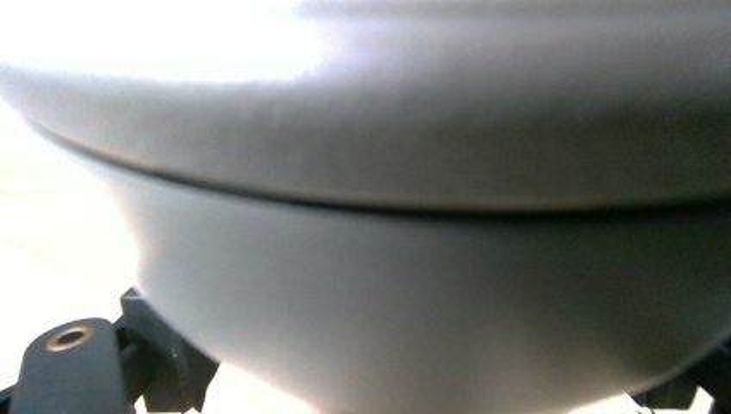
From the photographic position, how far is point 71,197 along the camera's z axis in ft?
0.75

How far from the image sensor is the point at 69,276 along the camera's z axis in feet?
0.60

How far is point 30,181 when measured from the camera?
0.796 feet

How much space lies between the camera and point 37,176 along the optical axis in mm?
247

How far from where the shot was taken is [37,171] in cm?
25.1

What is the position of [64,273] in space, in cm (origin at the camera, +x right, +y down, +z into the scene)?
(-15.0, 3.3, 18.5)

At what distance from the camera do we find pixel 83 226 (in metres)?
0.21

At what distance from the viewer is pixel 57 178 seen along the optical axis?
24.5 cm

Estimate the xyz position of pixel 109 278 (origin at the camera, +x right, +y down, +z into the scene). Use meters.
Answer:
(-0.125, 0.035, 0.183)

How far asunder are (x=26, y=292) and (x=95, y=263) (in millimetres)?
29

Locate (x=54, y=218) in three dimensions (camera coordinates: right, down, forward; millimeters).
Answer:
(-181, 7, 217)

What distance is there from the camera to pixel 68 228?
210 mm

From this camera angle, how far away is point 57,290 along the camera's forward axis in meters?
0.18
